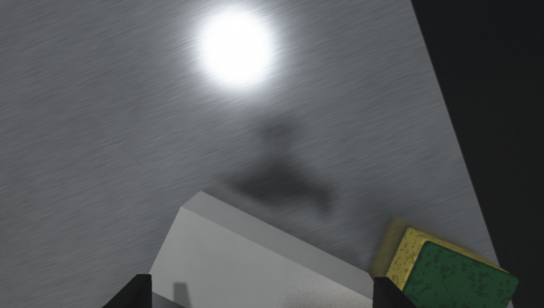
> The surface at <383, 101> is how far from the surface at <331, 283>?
12.8 cm.
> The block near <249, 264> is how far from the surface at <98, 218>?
12.6 cm.
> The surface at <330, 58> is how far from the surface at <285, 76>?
3.4 cm.
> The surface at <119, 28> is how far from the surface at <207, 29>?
6.3 cm.
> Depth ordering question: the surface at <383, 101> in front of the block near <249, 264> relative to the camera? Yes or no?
No.
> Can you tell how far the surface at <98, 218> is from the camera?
23.7 cm.
